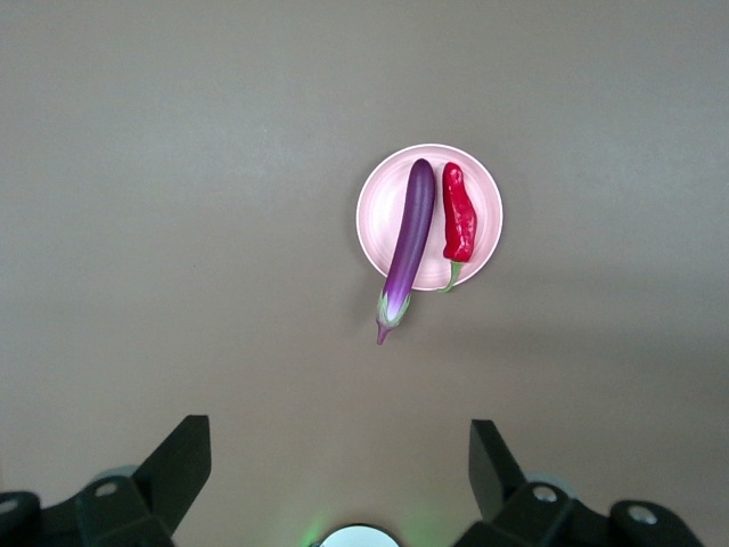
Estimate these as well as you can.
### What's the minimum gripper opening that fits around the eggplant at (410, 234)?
0.037 m

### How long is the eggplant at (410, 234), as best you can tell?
0.222 m

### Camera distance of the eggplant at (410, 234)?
0.568 m

